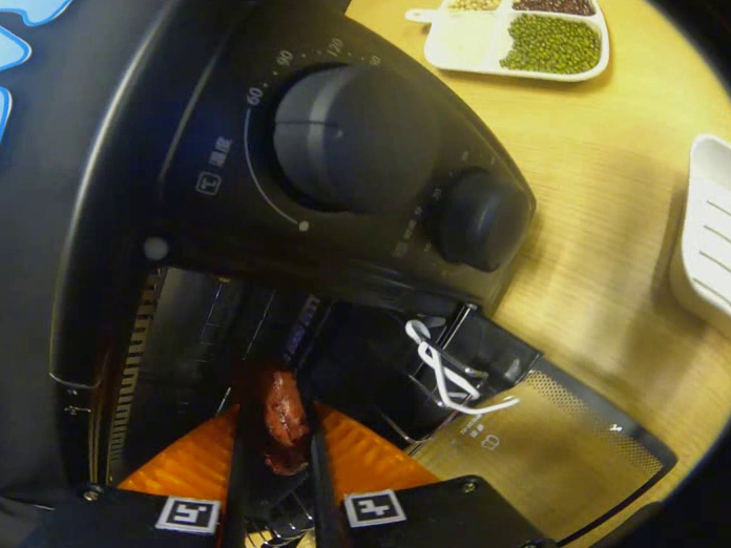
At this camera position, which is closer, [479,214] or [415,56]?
[479,214]

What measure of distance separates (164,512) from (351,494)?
4.6cm

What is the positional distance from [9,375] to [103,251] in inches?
18.45

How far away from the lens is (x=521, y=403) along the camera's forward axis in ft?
0.447

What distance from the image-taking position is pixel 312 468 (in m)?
0.087

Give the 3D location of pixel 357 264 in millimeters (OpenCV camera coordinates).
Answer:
(-2, -3, 97)

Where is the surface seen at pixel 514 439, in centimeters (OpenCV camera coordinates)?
(7.9, 8.7, 13.4)

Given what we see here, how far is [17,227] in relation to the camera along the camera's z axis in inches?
8.02

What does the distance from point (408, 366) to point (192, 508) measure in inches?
4.68

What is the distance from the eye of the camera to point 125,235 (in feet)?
0.175

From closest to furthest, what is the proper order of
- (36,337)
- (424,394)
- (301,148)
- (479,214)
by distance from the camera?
(301,148), (479,214), (424,394), (36,337)

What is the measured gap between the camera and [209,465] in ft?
0.260

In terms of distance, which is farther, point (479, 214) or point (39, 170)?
point (39, 170)

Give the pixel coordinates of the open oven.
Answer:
(222, 198)

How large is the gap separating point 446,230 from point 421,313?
0.048 meters

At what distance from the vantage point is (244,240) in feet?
0.233

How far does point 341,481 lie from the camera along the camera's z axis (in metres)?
0.080

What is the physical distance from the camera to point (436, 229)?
11.0cm

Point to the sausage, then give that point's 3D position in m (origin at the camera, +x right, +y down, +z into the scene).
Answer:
(279,414), at (-0.028, 0.059, 0.112)
